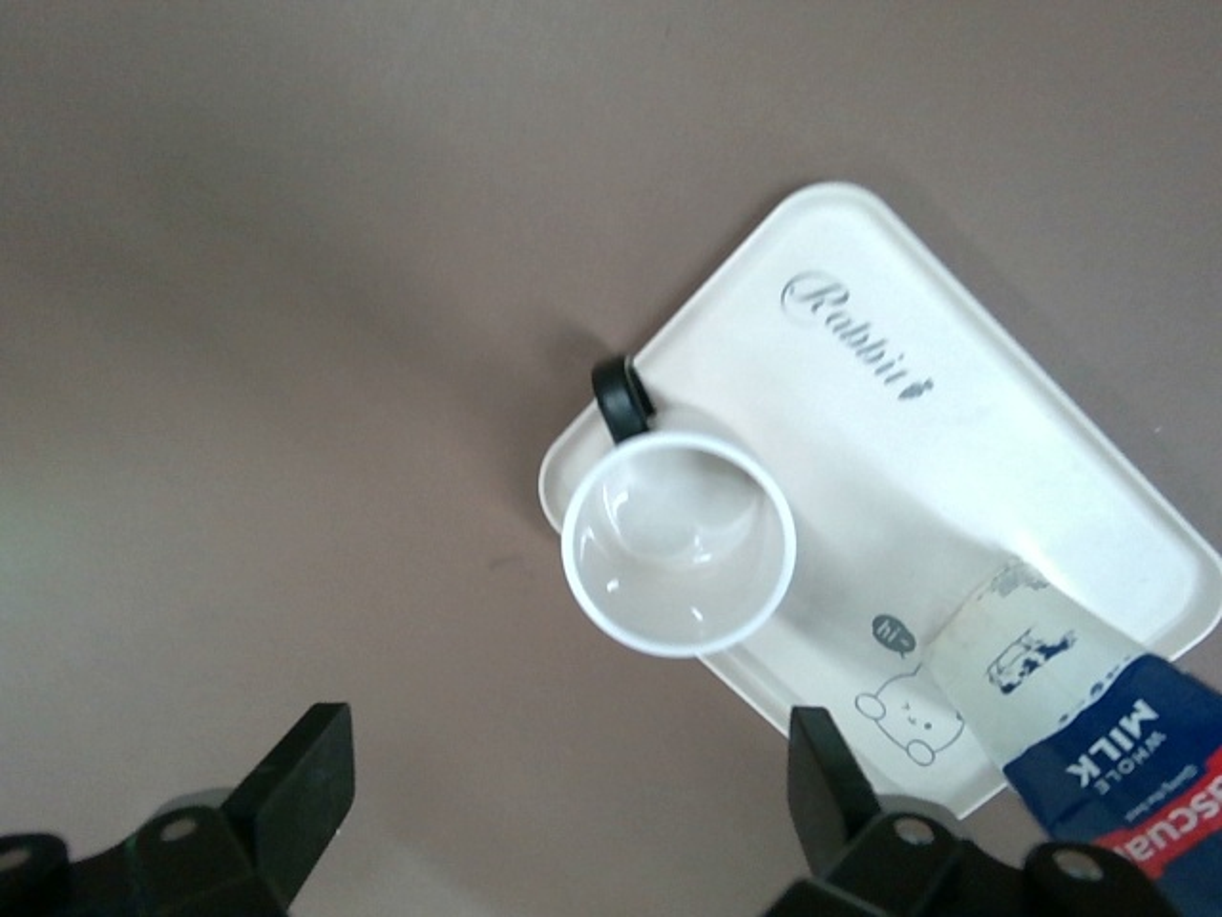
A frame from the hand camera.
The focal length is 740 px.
Which one is more distant from the lens: the cup or the milk?
The cup.

What does the cup measure across, in inches?
About 3.6 inches.

How far away from the viewer does the tray sit, in inches?
About 14.4 inches.

